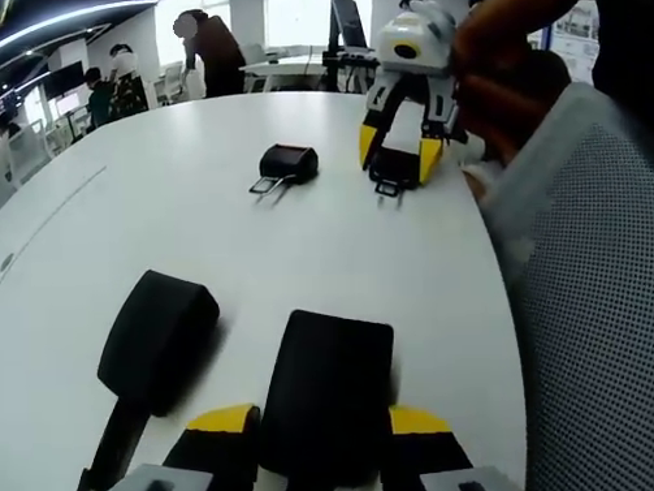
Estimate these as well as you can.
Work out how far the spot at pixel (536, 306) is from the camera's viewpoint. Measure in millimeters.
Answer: 164
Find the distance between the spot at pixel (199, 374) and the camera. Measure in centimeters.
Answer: 12.7
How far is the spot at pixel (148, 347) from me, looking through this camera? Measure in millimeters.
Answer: 109
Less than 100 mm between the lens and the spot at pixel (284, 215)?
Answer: nope
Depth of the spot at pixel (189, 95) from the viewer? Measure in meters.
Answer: 3.896
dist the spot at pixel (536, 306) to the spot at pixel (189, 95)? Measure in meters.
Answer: 5.276
